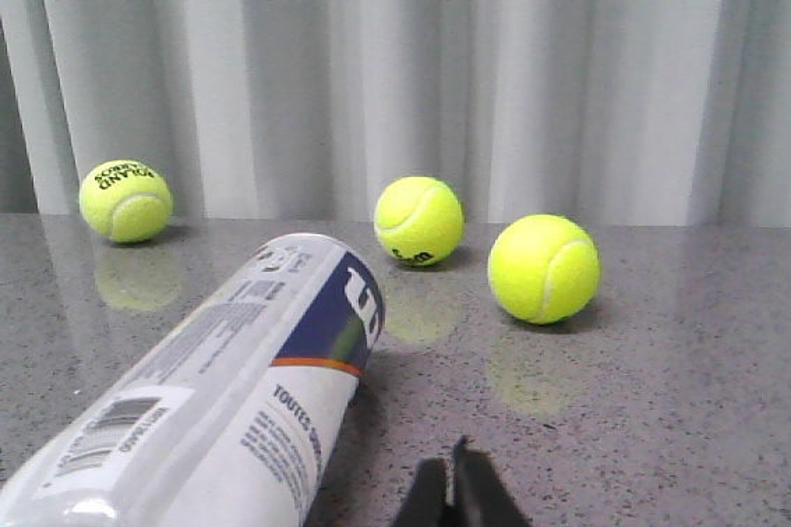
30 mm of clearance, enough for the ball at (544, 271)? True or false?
False
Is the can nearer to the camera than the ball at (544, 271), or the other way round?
can
